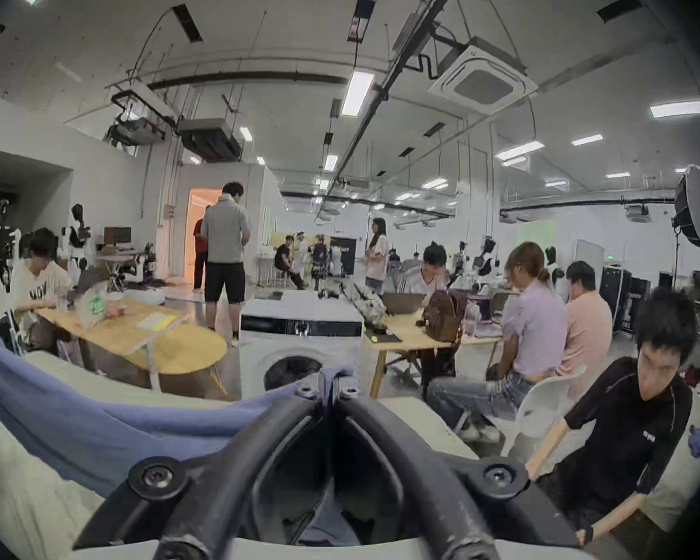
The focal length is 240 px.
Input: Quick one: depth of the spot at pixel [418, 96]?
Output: 4682 millimetres
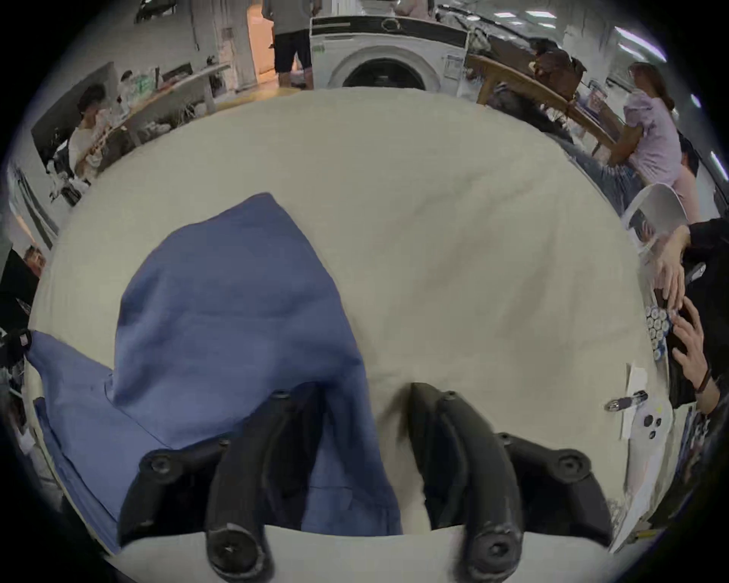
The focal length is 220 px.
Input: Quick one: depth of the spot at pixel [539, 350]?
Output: 114 millimetres
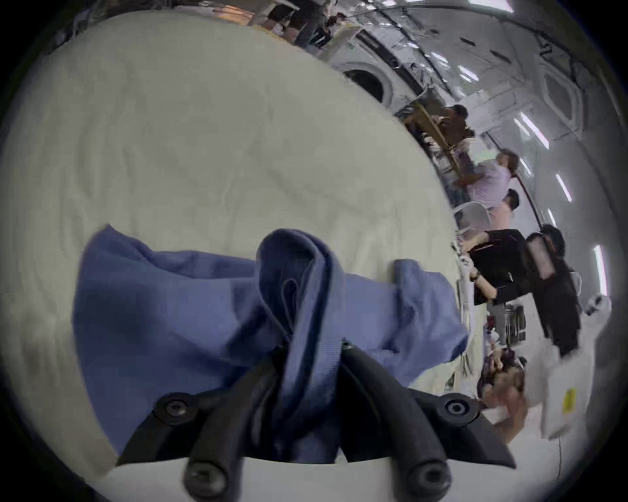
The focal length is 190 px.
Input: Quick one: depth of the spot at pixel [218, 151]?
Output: 131 millimetres
